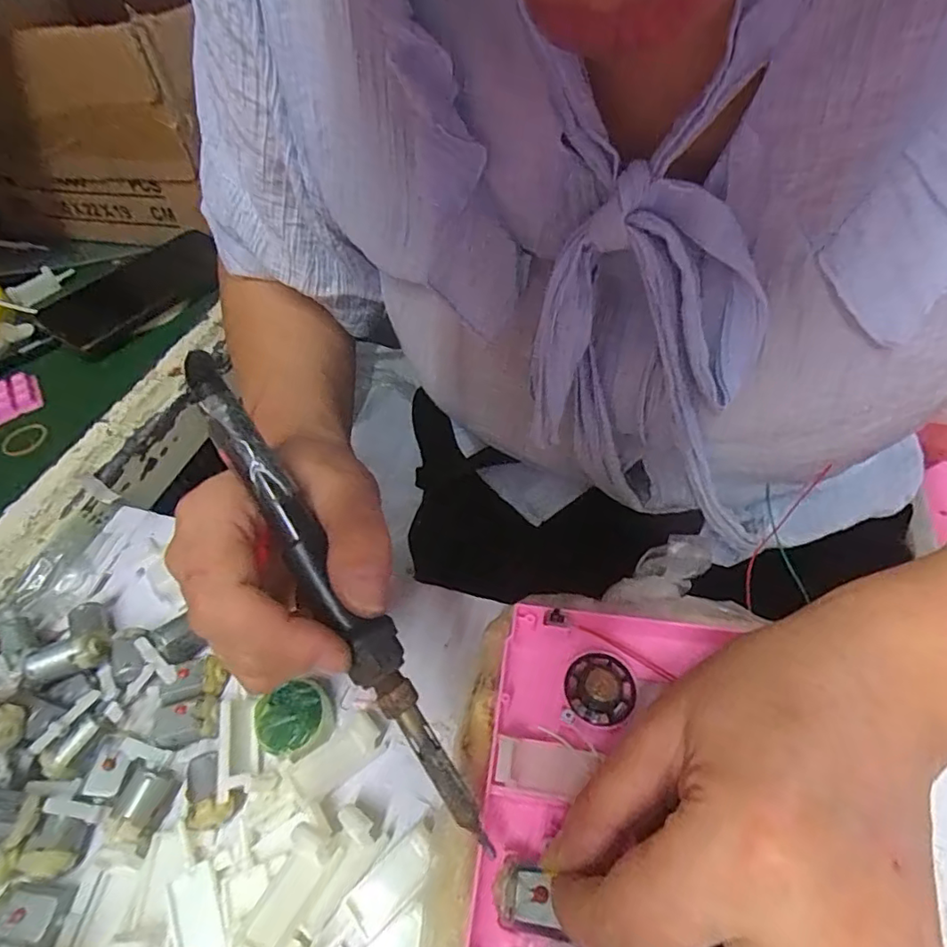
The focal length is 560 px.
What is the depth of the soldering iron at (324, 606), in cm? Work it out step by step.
Opposite edges: (184, 373), (481, 813)
Actual span parallel to the image plane ≈ 18.1 cm
Span in pixels = √((481 - 184)² + (813 - 373)²) = 531 px
Distance = focal length · actual span / span in pixels = 560 · 18.1 / 531 = 19.1 cm
